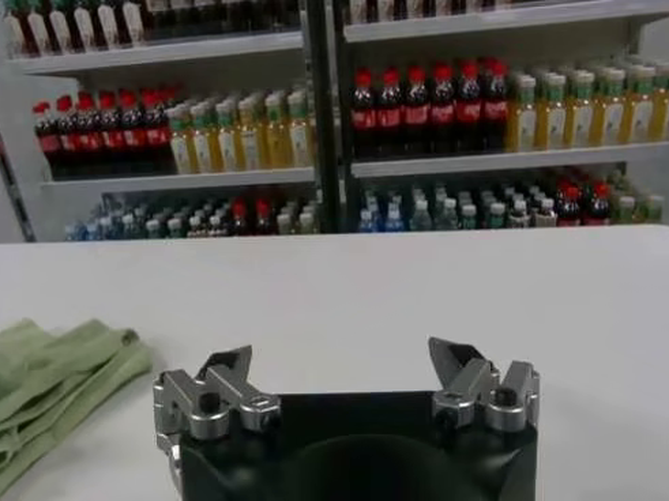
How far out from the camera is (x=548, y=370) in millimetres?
346

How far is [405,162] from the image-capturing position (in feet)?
4.207

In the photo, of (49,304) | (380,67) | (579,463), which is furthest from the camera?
(380,67)

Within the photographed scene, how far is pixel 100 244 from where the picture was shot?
0.641m

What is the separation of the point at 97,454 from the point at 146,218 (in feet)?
4.372

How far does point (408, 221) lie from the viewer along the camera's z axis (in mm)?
1395

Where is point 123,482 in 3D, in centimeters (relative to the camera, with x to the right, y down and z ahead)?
(-13.4, 14.7, 28.1)

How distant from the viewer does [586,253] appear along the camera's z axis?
508 mm

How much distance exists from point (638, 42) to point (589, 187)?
1.741ft

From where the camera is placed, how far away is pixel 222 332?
42.2 centimetres

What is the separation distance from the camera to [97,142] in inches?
54.92

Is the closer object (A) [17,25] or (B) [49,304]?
(B) [49,304]

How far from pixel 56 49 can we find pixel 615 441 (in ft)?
5.389

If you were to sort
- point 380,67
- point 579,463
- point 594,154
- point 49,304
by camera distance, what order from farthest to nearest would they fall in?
point 380,67, point 594,154, point 49,304, point 579,463

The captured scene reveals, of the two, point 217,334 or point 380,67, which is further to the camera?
point 380,67

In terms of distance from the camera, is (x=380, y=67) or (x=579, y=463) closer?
(x=579, y=463)

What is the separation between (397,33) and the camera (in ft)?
3.935

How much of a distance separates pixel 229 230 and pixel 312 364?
44.67 inches

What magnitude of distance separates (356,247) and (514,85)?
94.6cm

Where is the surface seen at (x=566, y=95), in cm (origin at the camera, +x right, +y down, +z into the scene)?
(62.9, -42.0, 122.9)

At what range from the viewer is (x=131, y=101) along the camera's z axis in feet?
4.477

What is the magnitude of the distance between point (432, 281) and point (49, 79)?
1827 mm

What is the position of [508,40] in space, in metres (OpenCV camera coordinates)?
(0.566, -0.682, 1.468)
